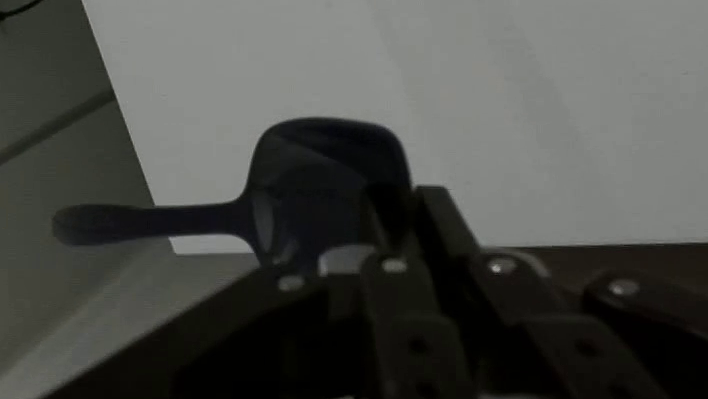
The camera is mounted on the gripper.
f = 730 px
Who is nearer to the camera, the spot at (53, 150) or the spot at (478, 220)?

the spot at (478, 220)

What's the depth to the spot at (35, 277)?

1072 millimetres

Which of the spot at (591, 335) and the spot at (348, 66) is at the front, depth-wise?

the spot at (591, 335)

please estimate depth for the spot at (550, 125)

534 millimetres

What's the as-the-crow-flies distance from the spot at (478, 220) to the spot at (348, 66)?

158 millimetres

